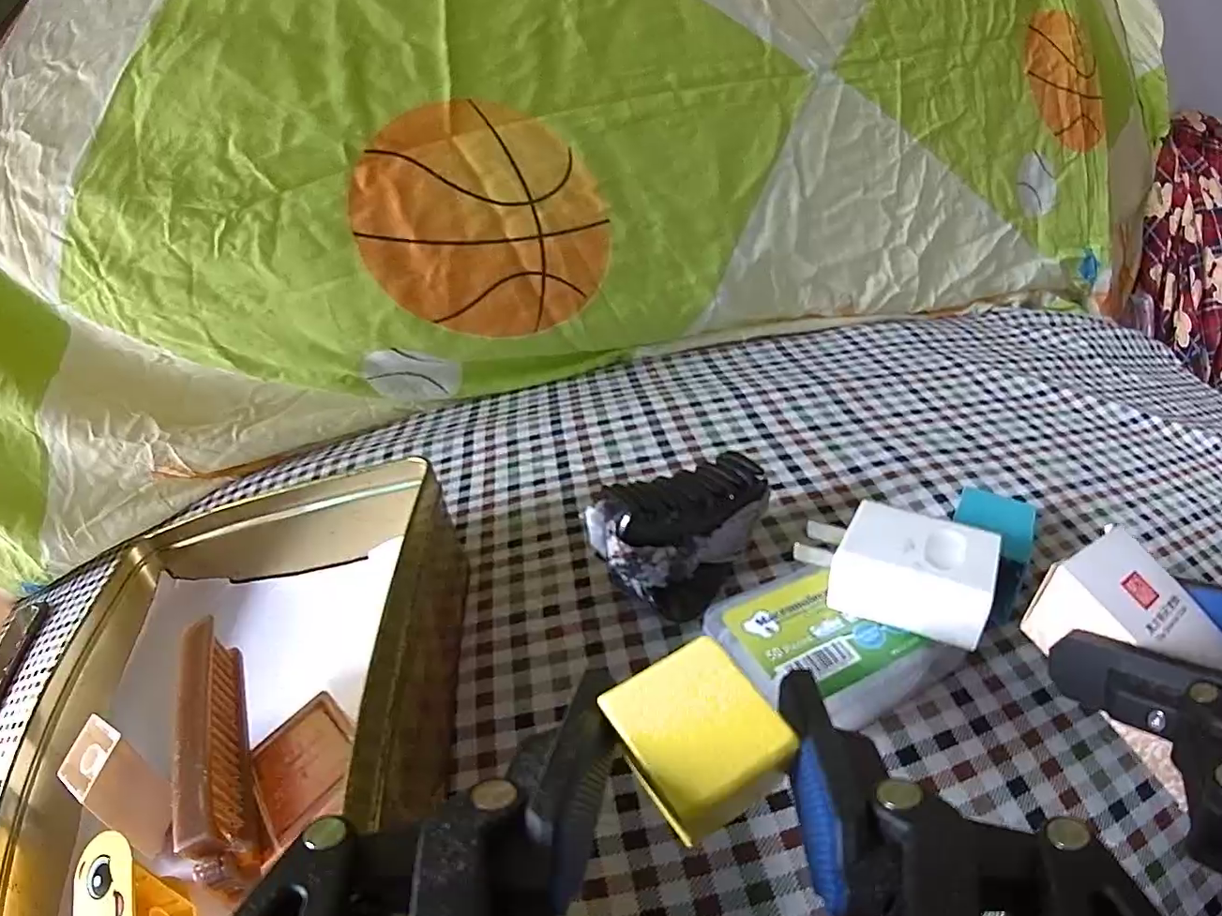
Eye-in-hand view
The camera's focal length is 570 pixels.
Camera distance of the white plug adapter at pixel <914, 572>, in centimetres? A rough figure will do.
around 15 cm
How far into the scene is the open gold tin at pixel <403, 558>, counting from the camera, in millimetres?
around 164 mm
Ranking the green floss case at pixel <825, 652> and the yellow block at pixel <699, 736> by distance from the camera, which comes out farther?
the green floss case
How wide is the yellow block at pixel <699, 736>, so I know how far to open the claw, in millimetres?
around 25 mm
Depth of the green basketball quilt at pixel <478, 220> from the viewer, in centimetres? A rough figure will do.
around 28 cm
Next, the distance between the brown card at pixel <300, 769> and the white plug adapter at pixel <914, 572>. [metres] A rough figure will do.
around 0.19 m
